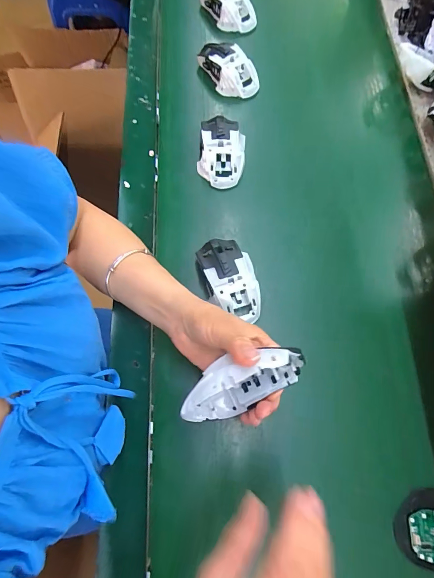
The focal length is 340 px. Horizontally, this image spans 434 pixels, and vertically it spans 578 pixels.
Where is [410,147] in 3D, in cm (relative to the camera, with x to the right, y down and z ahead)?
(31.2, -22.8, 55.0)

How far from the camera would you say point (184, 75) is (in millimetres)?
550

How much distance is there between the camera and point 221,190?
1.589 ft

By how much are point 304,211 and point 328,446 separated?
1.000 feet

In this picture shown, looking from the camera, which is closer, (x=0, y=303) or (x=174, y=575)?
(x=0, y=303)

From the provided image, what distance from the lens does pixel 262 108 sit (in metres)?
0.52

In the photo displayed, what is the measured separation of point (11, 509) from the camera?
0.22 metres

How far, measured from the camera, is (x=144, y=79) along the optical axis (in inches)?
21.45

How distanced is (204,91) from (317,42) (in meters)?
0.40

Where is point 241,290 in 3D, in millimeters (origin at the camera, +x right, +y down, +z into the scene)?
(29, 2, 406)

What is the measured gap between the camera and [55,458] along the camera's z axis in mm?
257

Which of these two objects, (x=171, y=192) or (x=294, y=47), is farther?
(x=294, y=47)

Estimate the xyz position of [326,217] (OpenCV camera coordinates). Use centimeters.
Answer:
(15.4, -10.0, 47.7)

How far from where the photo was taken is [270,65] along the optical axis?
82.3 centimetres

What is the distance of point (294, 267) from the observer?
46.3 cm

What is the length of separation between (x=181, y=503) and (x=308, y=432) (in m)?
0.16

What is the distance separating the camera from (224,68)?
20.29 inches

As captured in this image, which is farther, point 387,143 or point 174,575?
point 387,143

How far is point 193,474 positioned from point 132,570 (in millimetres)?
108

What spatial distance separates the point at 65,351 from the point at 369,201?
1.416 ft

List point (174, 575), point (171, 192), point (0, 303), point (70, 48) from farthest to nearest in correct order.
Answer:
1. point (70, 48)
2. point (171, 192)
3. point (174, 575)
4. point (0, 303)

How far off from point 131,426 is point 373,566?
0.28 metres

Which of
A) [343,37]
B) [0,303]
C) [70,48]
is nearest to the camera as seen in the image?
[0,303]
